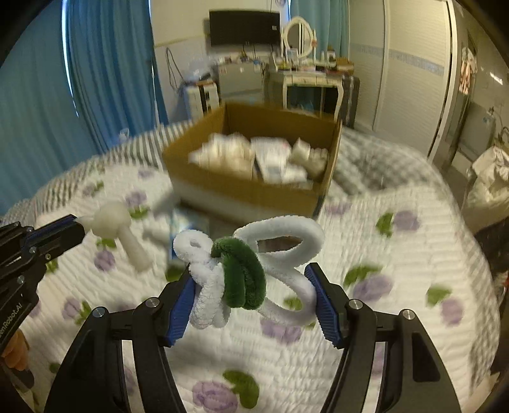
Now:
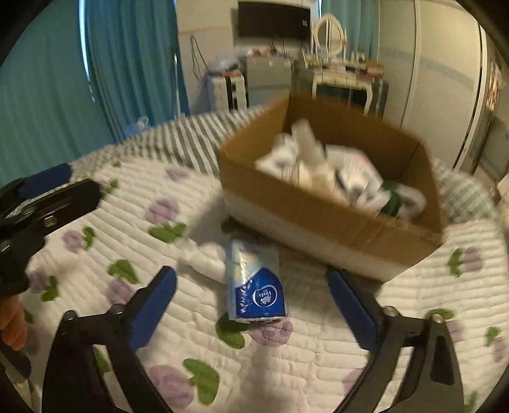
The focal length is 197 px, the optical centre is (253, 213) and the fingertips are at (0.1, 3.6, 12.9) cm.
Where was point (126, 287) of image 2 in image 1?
[109, 253]
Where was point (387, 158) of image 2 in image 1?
[313, 142]
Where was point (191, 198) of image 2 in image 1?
[155, 188]
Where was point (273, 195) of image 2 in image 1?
[200, 177]
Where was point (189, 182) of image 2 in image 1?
[154, 177]
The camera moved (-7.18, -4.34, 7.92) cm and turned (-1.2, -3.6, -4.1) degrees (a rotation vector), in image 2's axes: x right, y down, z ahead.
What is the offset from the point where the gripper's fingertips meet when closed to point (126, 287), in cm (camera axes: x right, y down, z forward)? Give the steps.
Same point in image 1: (109, 253)
Lens distortion: too large to triangulate
Depth ≈ 17.8 cm
Right of the camera ≈ -14.4 cm
Down from the camera ≈ 8.5 cm
From the fingertips = (right, down, depth) − fingertips = (-14.4, 8.5, 17.8) − (0.1, 3.6, 12.9) = (-14.5, 4.9, 4.9) cm
Between the fingers? no
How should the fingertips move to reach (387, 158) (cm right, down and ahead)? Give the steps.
Same point in image 1: (313, 142)
Lens distortion: too large to triangulate
Depth ≈ 24.1 cm
Right of the camera ≈ 20.4 cm
Down from the camera ≈ -8.4 cm
From the fingertips = (right, down, depth) − fingertips = (20.4, -8.4, 24.1) − (0.1, 3.6, 12.9) = (20.3, -12.0, 11.2) cm
Between the fingers? no
